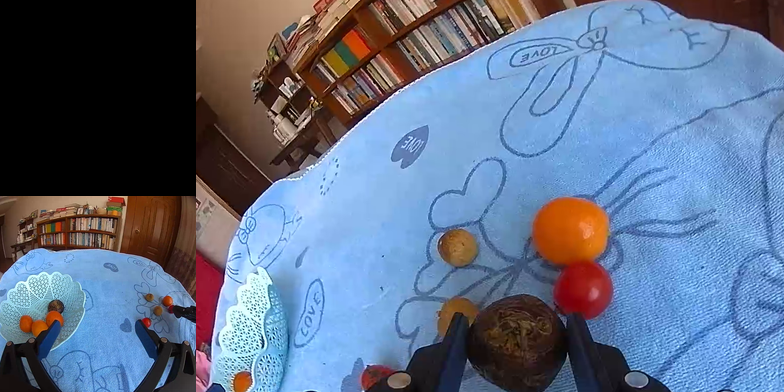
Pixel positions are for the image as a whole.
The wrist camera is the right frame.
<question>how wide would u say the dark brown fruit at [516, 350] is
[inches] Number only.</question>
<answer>1.4</answer>
